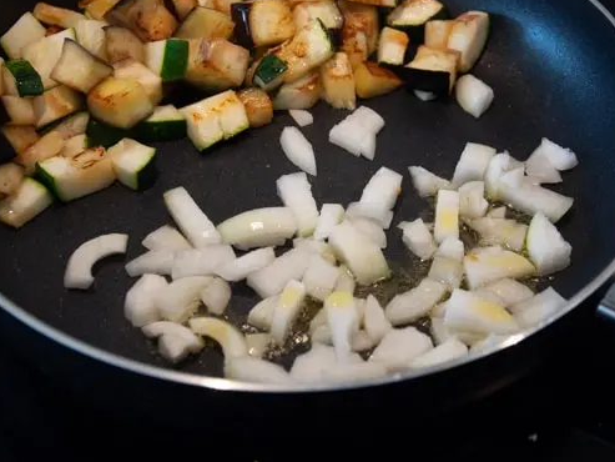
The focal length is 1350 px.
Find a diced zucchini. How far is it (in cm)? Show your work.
Pixel: (76, 174)
Edge pixels: (39, 179), (111, 169)
Apparent size = √((111 − 39)² + (179 − 169)²) = 73 px
Actual size ≈ 2.8 cm
Depth = focal length × actual size ÷ apparent size = 1350 × 2.8 ÷ 73 = 51.8 cm
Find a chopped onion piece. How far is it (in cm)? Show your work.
Pixel: (258, 227)
Edge pixels: (221, 234), (296, 222)
Apparent size = √((296 − 221)² + (234 − 222)²) = 76 px
Actual size ≈ 2.8 cm
Depth = focal length × actual size ÷ apparent size = 1350 × 2.8 ÷ 76 = 49.7 cm
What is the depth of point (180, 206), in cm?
51.2
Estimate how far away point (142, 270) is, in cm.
49.2
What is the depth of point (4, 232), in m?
0.504
